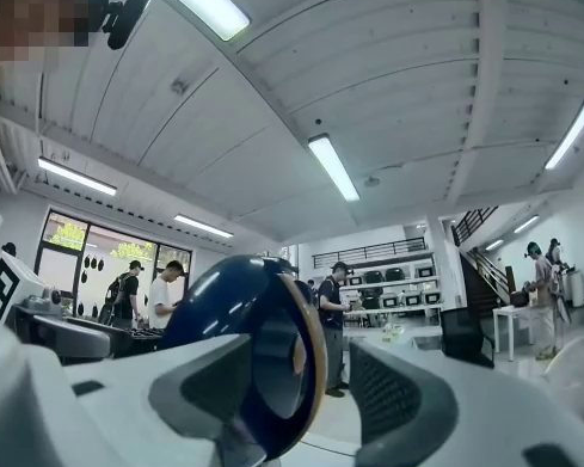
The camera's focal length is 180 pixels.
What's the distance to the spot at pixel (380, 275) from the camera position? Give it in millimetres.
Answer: 2695 mm
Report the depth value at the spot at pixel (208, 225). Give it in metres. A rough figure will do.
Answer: 2.98 m
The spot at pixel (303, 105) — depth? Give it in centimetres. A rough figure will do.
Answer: 148 cm
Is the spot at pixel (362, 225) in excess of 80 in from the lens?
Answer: yes
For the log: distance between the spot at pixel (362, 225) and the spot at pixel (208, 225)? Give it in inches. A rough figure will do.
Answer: 114 in
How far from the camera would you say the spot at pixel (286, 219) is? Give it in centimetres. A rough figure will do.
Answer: 349 cm
